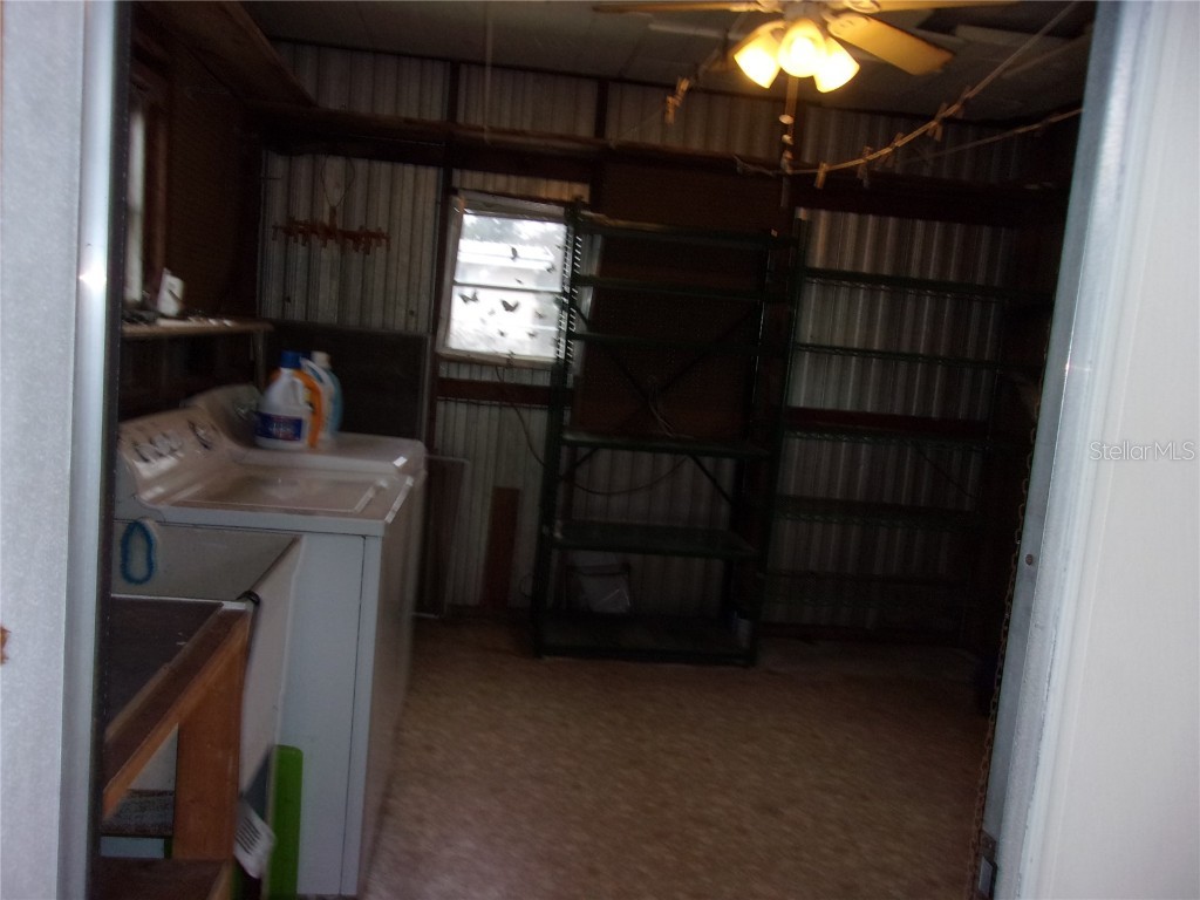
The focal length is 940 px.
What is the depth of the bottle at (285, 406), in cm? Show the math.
Edge pixels: (289, 352), (289, 449)
Physical span ≈ 29.6 cm
Span in the image = 449 - 352 = 97 px
Depth = focal length · physical span / span in the image = 940 · 29.6 / 97 = 286.8 cm
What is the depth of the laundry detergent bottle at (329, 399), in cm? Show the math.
Edge pixels: (313, 351), (335, 436)
Physical span ≈ 28.3 cm
Span in the image = √((335 - 313)² + (436 - 351)²) = 88 px
Depth = focal length · physical span / span in the image = 940 · 28.3 / 88 = 302.3 cm
